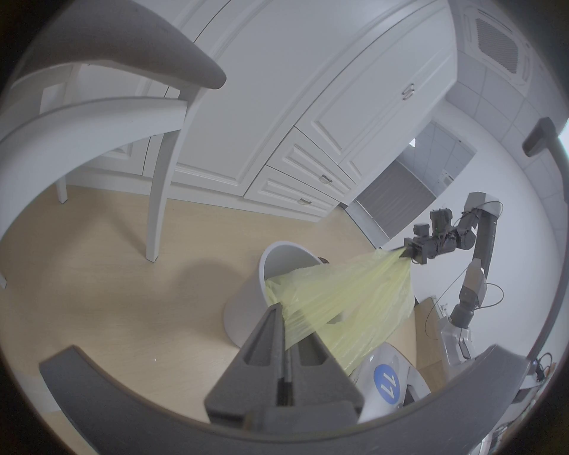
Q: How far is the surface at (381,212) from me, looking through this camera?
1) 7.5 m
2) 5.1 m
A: 2)
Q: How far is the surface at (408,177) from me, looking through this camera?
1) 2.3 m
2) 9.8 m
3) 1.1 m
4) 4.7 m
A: 4)
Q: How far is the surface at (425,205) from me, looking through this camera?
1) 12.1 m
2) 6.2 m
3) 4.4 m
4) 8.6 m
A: 3)
